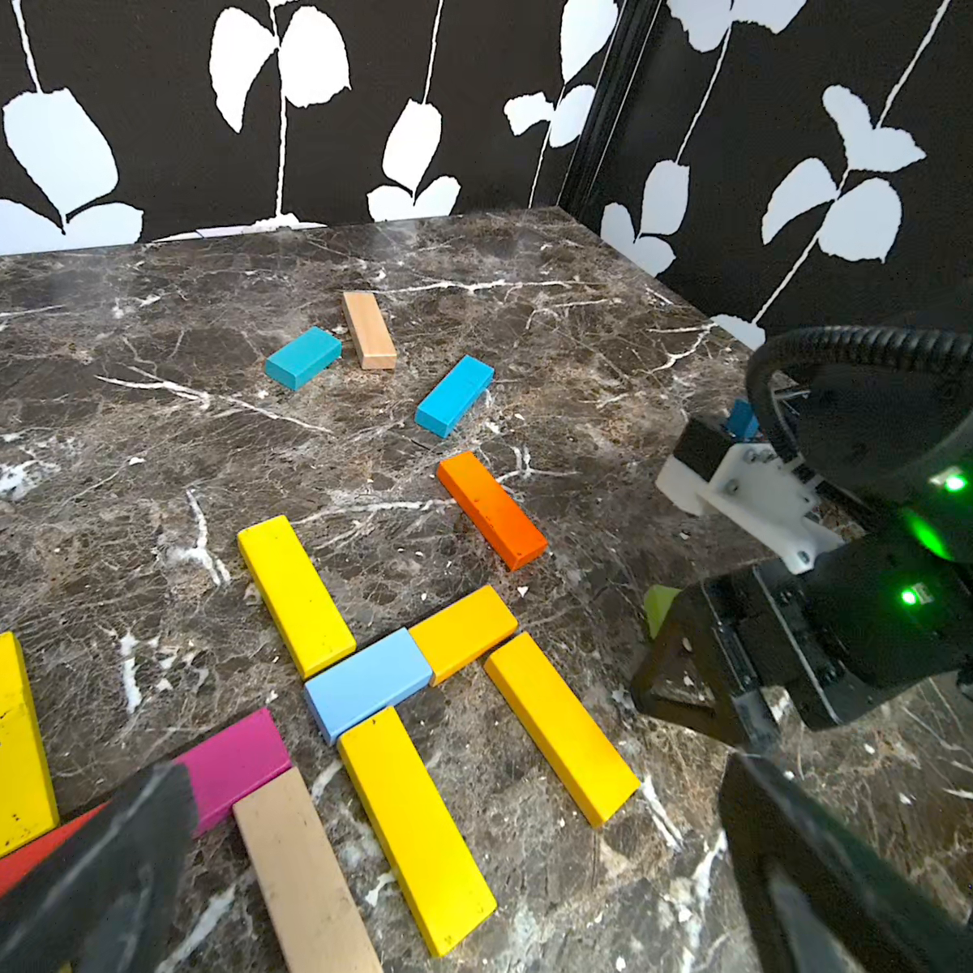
Would you mind estimating how wide the yellow bar at column 443, row 883 is?
A. 0.031 m
B. 0.149 m
C. 0.014 m
D. 0.068 m
Answer: A
Which is the far one, the pink bar at column 243, row 755 or the light blue bar at column 383, row 674?
A. the light blue bar
B. the pink bar
Answer: A
open gripper how much for the light blue bar at column 383, row 674?
A. 0.030 m
B. 0.016 m
C. 0.054 m
Answer: A
